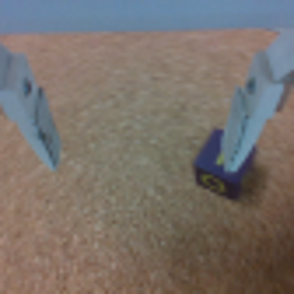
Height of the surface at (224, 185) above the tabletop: 2.1 cm
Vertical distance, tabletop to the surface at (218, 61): 0.0 cm
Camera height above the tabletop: 27.7 cm
